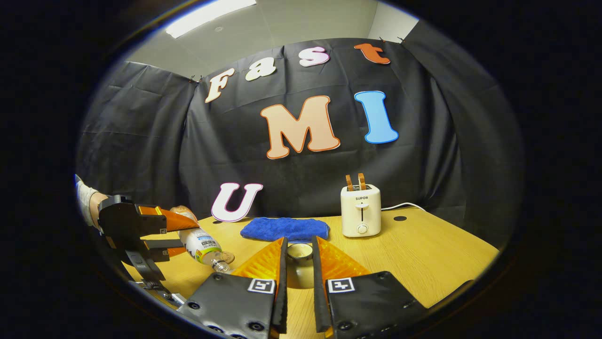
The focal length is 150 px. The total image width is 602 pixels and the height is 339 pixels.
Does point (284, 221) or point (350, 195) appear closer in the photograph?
point (350, 195)

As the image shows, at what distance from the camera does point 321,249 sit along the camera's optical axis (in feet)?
0.344

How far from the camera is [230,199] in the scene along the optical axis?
2.849ft

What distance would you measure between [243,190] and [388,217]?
2.587ft

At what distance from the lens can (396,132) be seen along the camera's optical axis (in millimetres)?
570

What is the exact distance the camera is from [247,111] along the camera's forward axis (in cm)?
82.1

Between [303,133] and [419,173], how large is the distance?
0.601 metres

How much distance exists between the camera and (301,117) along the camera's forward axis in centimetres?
72.3

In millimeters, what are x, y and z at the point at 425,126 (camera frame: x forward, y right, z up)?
(503, 580, 249)

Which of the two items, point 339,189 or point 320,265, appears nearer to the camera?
point 320,265

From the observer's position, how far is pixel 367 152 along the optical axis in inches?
24.89

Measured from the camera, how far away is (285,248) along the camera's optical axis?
11.1 centimetres

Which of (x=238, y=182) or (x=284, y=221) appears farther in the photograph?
(x=238, y=182)

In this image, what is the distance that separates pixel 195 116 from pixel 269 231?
1168 mm

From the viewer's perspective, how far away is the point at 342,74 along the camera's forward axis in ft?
2.195

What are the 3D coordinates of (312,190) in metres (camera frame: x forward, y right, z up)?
(0.735, 0.052, -0.097)

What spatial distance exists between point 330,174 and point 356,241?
381 mm
